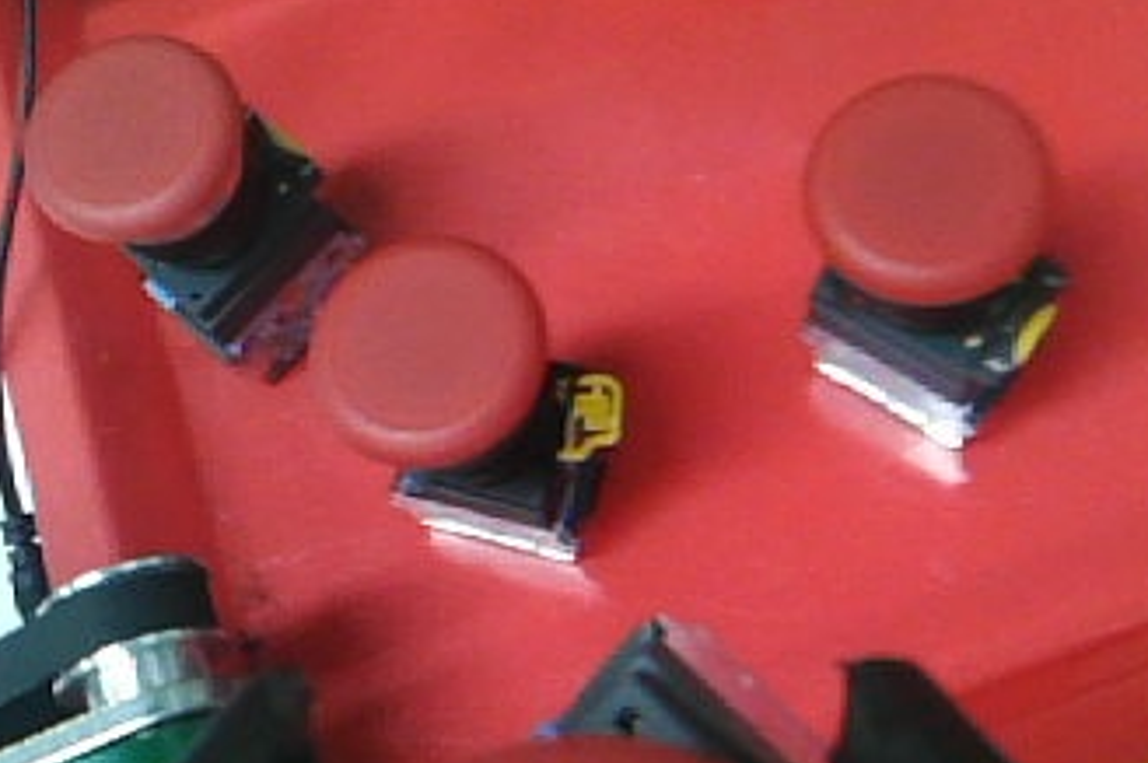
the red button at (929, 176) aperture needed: 36 mm
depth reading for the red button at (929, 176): 260 mm
